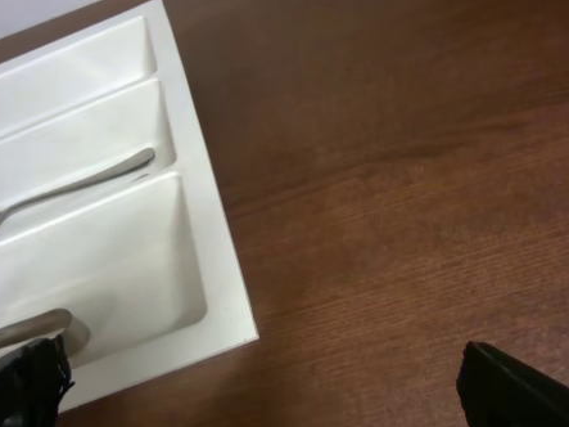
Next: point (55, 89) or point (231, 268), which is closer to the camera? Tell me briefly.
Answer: Closer: point (231, 268)
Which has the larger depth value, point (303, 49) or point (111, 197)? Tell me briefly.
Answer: My answer is point (303, 49).
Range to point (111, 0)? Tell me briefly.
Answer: The camera is 515 millimeters from point (111, 0).
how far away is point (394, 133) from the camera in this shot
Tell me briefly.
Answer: About 282 millimeters from the camera.
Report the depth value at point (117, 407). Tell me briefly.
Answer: Depth: 209 millimeters.
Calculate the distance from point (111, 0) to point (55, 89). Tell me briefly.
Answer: roughly 218 millimeters
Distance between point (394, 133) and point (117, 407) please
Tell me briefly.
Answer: approx 232 millimeters
